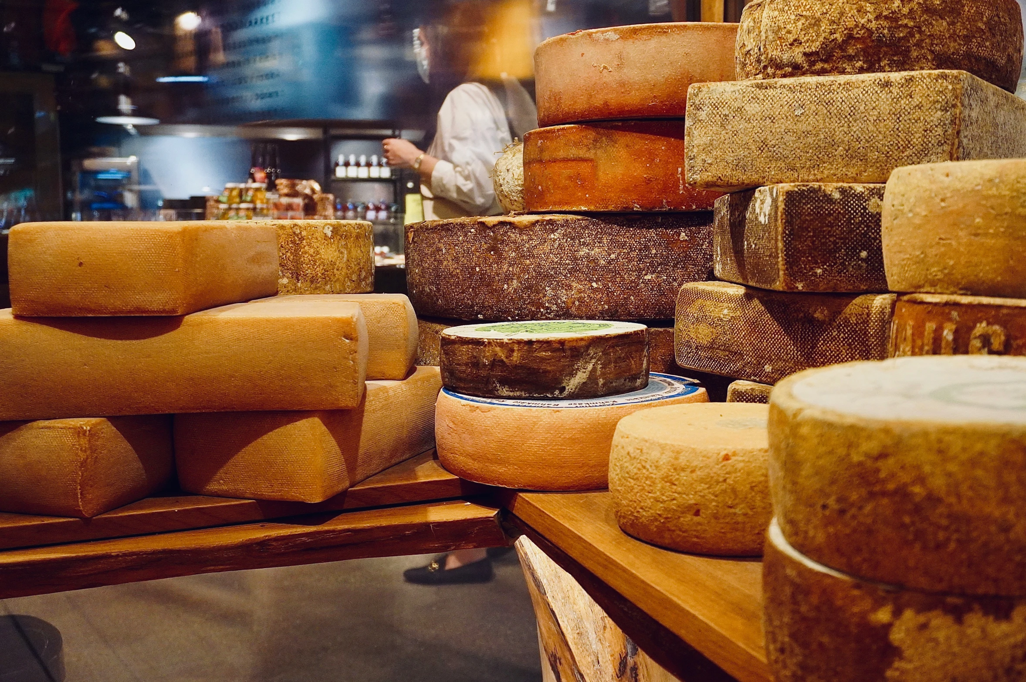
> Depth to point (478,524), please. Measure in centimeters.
approx. 172.3 cm
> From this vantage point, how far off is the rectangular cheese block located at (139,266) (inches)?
approx. 63.1 in
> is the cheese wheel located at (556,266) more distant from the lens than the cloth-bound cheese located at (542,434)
yes
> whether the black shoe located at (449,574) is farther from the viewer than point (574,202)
yes
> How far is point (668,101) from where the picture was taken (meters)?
approx. 1.939 m
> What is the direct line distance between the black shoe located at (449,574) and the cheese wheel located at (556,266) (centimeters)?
approx. 111.7 cm
